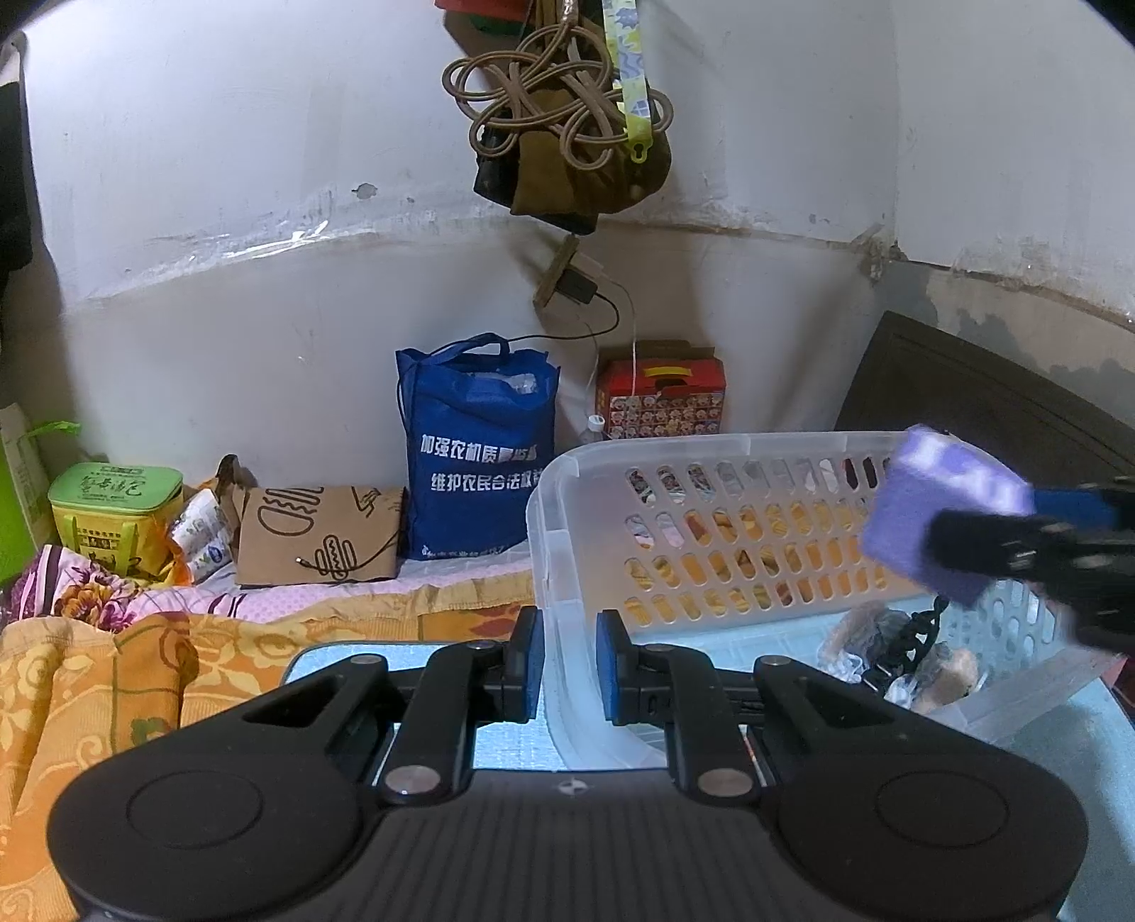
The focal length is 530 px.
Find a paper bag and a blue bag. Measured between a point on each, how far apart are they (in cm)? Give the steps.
Paper bag: pixel (297, 532), depth ≈ 83.6 cm
Blue bag: pixel (479, 440), depth ≈ 79.9 cm
Gap in the image plane ≈ 36.7 cm
Depth gap = 83.6 − 79.9 = 3.7 cm
Total distance = √(gap in the image plane² + depth gap²) = √(36.7² + 3.7²) = 36.9 cm
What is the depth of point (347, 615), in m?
0.69
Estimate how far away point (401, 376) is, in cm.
81.7
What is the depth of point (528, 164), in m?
0.56
